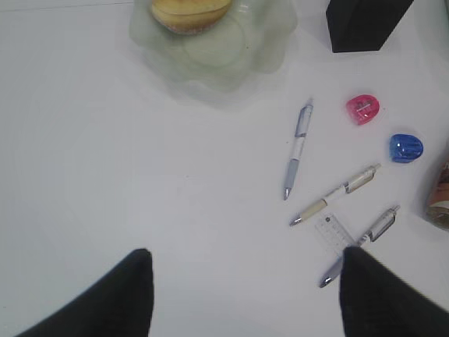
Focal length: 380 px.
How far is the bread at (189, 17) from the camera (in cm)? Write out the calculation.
Physical size ≈ 9.3 cm
Opposite edges: (154, 17), (221, 17)
Size in pixels = 221 - 154 = 67 px
Depth = focal length * physical size / size in pixels = 380 * 9.3 / 67 = 52.7 cm
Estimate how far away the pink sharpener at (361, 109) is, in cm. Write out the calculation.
Physical size ≈ 4.0 cm
Opposite edges: (351, 115), (378, 101)
Size in pixels = sqrt((378 - 351)^2 + (115 - 101)^2) = 30 px
Depth = focal length * physical size / size in pixels = 380 * 4.0 / 30 = 50.7 cm
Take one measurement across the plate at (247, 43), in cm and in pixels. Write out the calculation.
Physical size ≈ 19.0 cm
Opposite edges: (139, 45), (286, 45)
Size in pixels = 286 - 139 = 147 px
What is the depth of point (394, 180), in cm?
51.2
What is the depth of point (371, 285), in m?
0.09
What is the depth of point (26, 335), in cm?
7.4
